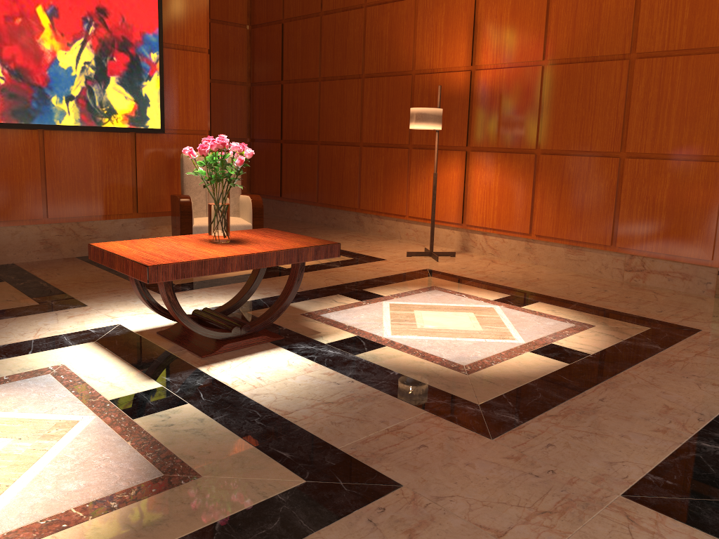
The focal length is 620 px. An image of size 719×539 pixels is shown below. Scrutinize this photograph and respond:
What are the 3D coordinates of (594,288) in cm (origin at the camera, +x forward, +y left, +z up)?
(505, -191, -35)

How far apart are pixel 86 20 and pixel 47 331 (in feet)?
9.98

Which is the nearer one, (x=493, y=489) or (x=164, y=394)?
(x=493, y=489)

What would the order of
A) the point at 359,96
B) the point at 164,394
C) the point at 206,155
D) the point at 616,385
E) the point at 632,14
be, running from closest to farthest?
the point at 164,394 < the point at 616,385 < the point at 206,155 < the point at 632,14 < the point at 359,96

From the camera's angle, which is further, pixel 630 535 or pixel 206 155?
pixel 206 155

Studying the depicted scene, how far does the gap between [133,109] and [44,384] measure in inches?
138

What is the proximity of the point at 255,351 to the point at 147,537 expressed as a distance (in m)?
1.57

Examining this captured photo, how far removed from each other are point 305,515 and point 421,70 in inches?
221

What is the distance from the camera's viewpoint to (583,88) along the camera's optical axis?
5.41m

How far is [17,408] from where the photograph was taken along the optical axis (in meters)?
2.54

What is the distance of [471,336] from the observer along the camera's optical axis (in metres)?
3.68

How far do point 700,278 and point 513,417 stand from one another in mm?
3111

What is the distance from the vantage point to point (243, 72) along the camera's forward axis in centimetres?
896

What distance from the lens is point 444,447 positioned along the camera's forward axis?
2.33 m

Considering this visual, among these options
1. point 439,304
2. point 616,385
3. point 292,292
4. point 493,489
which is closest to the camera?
point 493,489

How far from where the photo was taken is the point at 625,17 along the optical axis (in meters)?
5.10

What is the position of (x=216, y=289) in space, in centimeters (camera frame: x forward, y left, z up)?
(461, 106, -33)

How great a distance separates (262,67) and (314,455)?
746 cm

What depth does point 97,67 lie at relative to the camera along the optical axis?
542cm

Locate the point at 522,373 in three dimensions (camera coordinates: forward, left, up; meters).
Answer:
(3.12, -0.82, -0.64)

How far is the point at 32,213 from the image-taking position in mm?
5286

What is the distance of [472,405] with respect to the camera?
2.71 metres

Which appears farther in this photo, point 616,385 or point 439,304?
point 439,304
